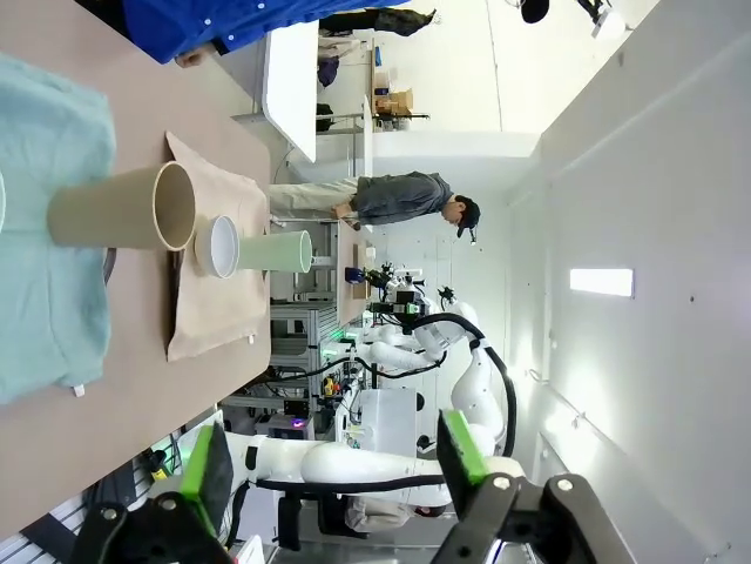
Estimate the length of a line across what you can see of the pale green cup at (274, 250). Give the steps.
True size ~ 7.5 cm
Edges: (274, 234), (274, 270)
Size in the image = 270 - 234 = 36 px
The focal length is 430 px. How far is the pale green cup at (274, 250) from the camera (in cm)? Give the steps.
Depth = focal length * true size / size in the image = 430 * 7.5 / 36 = 89.6 cm
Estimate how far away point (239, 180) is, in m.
0.900
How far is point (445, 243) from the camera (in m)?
5.735
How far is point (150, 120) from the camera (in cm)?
56.0
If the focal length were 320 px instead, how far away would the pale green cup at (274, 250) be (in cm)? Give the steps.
Depth = focal length * true size / size in the image = 320 * 7.5 / 36 = 66.7 cm
